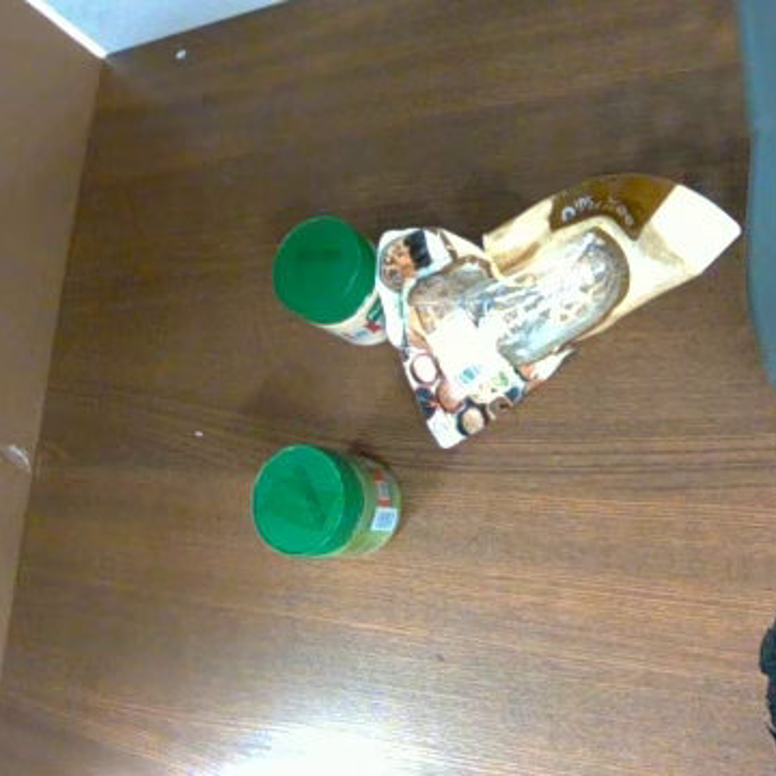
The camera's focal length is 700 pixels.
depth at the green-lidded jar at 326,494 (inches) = 16.2
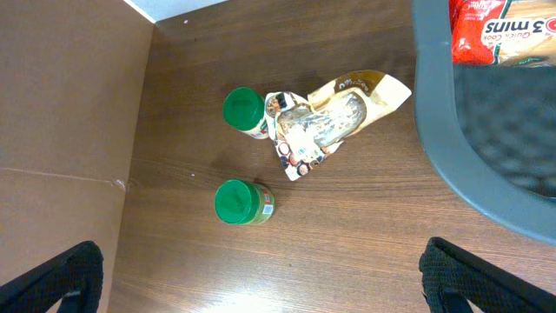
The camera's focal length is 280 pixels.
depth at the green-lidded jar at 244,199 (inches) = 16.2
